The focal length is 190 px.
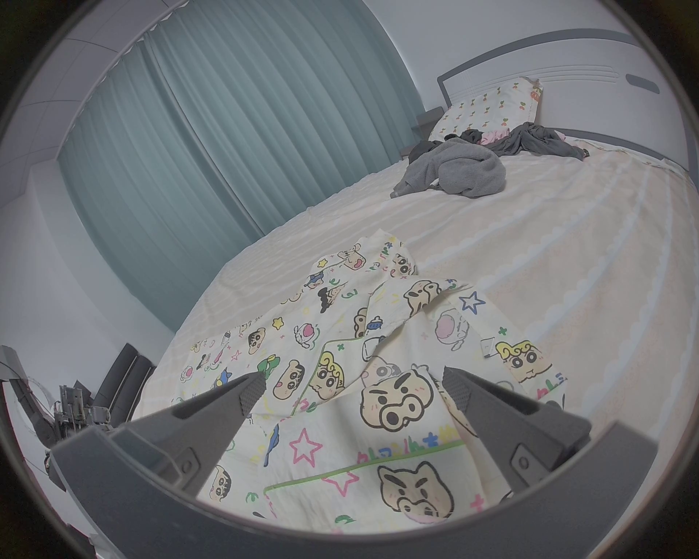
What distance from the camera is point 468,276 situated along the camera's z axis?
20.3 centimetres

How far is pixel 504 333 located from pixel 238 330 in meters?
0.438

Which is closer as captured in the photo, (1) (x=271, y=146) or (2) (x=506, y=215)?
(2) (x=506, y=215)

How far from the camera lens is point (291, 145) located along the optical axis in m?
1.149

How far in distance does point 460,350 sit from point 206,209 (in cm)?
175.0

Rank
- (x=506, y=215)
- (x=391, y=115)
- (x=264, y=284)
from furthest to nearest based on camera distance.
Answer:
(x=391, y=115) > (x=264, y=284) > (x=506, y=215)

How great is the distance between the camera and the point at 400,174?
0.765m

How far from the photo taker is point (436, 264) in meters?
0.244

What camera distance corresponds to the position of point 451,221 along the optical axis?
29.7cm

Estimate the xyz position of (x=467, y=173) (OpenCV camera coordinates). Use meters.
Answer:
(0.240, -0.215, 0.312)

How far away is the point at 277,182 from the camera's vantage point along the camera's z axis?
126.0cm

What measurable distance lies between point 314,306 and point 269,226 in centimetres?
133.2

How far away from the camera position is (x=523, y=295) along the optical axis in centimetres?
14.9

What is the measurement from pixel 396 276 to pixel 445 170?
0.322m

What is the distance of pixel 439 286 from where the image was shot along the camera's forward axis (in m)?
0.182

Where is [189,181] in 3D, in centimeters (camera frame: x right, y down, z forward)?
(-123.4, -76.1, 107.6)

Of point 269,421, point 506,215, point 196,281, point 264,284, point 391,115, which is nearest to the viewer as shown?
point 269,421

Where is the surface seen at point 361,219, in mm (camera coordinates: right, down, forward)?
(35, -165, 506)

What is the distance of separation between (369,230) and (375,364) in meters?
0.324

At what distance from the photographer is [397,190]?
517mm

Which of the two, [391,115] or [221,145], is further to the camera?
[391,115]

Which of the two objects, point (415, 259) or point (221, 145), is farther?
point (221, 145)

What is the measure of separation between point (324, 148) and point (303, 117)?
28.2 cm
